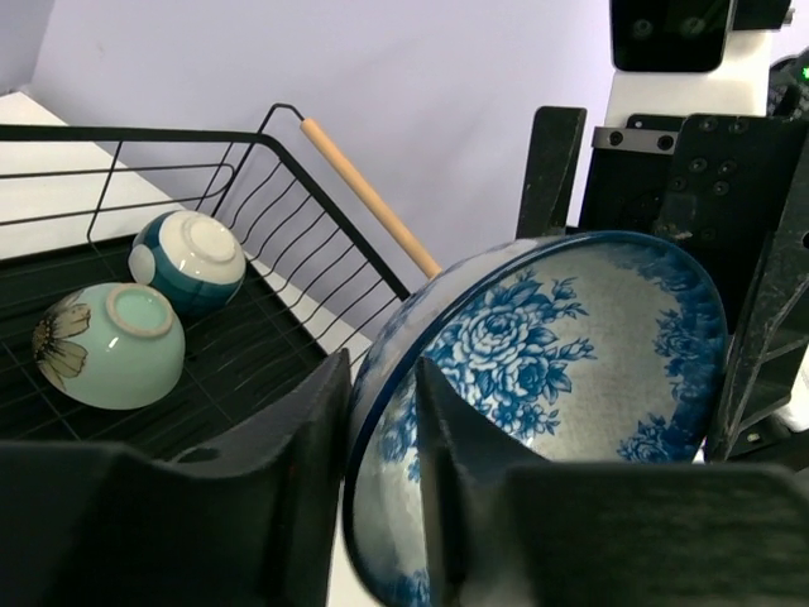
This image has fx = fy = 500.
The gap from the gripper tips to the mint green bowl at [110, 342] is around 0.322m.
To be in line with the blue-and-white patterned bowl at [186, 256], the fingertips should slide 0.206m left.
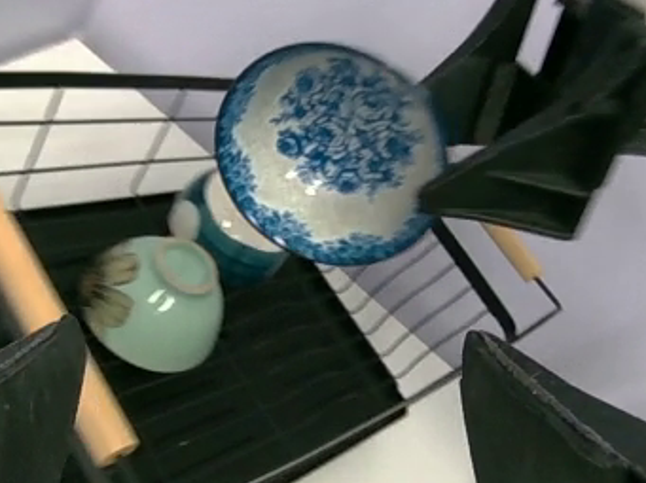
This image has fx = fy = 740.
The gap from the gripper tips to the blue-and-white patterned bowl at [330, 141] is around 0.212m.
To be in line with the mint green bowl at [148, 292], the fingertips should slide 0.110m left.
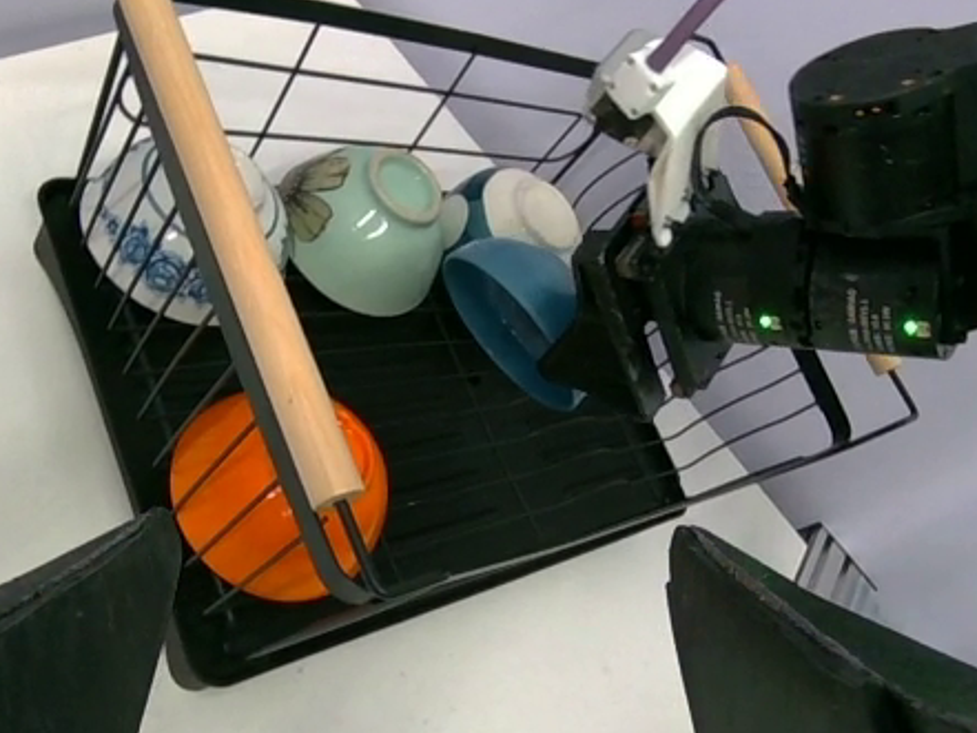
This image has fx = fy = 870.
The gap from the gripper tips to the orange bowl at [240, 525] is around 0.280m.
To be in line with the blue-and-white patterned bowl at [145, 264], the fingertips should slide 0.156m left.
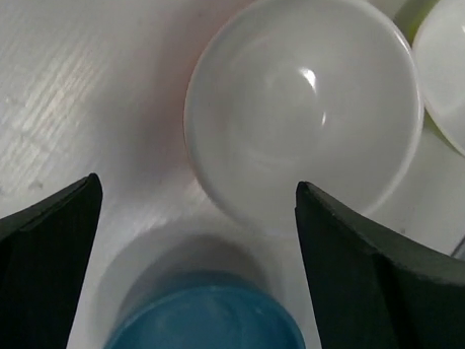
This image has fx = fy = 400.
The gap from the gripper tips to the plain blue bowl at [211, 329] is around 0.134m.
